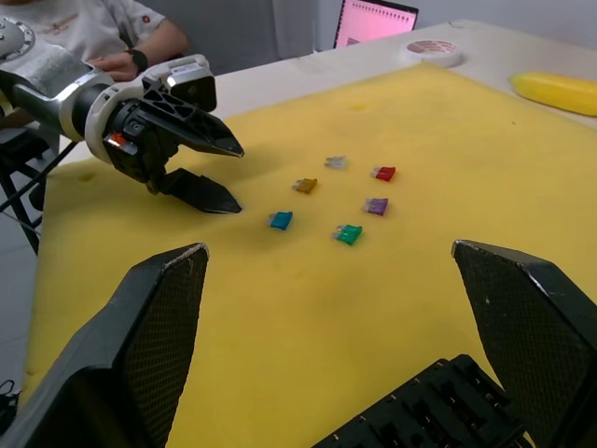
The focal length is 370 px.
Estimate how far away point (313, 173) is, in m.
0.347
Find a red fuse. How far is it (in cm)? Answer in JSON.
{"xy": [384, 173], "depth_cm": 33.5}
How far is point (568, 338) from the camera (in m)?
0.061
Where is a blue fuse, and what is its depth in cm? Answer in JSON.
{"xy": [281, 219], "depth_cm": 29.3}
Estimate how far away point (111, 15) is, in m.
0.959
